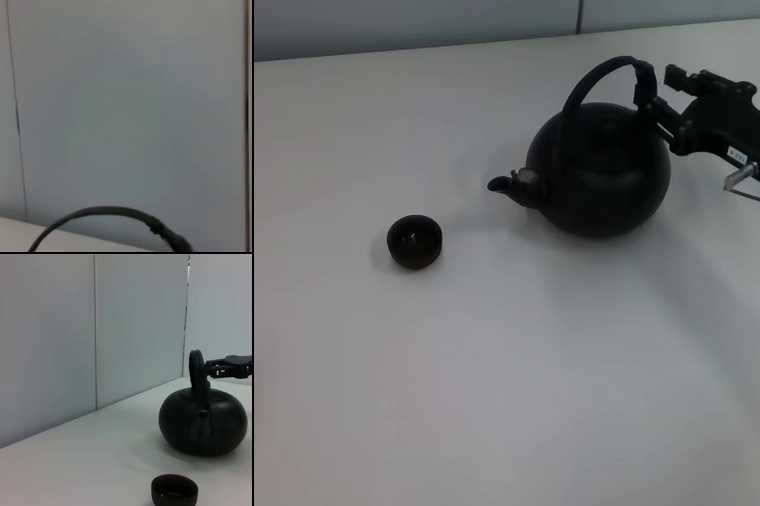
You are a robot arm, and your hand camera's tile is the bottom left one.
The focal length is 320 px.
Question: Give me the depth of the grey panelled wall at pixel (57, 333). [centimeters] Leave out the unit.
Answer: 57.3

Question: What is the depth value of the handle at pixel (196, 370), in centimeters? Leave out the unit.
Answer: 46.5

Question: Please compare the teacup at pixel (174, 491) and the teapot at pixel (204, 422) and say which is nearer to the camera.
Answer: teacup

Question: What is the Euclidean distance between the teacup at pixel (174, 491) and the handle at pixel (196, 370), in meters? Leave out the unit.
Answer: 0.174

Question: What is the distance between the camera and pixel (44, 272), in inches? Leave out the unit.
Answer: 20.9

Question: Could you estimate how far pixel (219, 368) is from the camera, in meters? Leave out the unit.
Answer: 0.491

